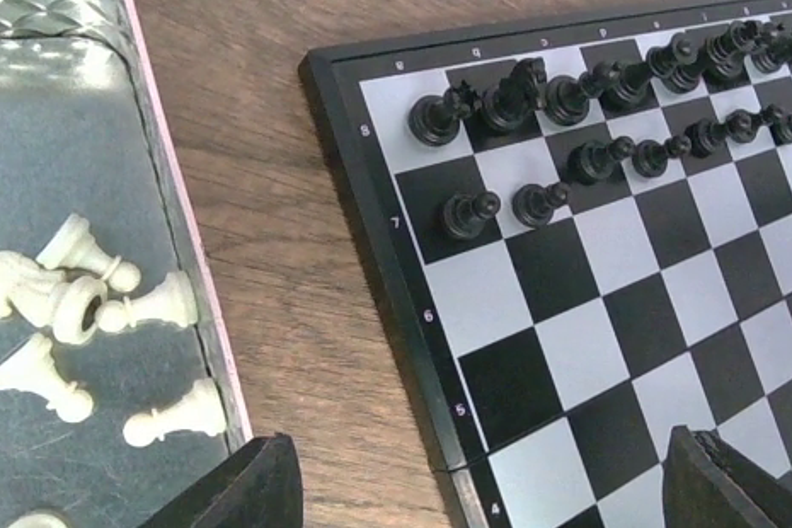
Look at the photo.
> Is the white pawn near column 28, row 370 located on the left relative to the gripper in this image? Reply YES or NO.
YES.
> What is the depth gap between the gripper fingertips and the board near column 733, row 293, along the approach direction only? In mm, please. Use a full sentence.
Depth-wise, along the approach, the board lies in front of the fingers by 171 millimetres.
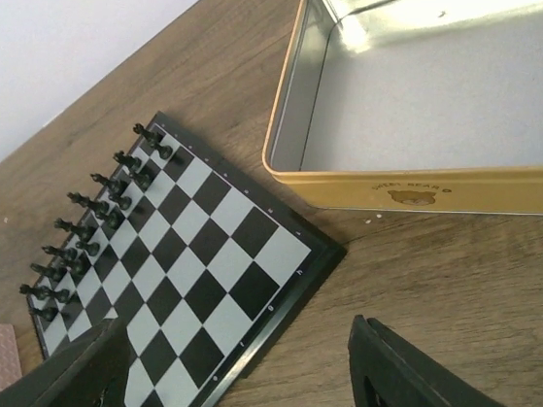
> Is the pawn near column 92, row 249 located on the left relative to the gripper in this image? Reply YES or NO.
YES.
> What is the depth gap between the gripper fingertips and the checked board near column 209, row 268, along the approach direction only? In mm, please. Use a full sentence.
Depth-wise, along the approach, the checked board lies in front of the fingers by 181 millimetres.
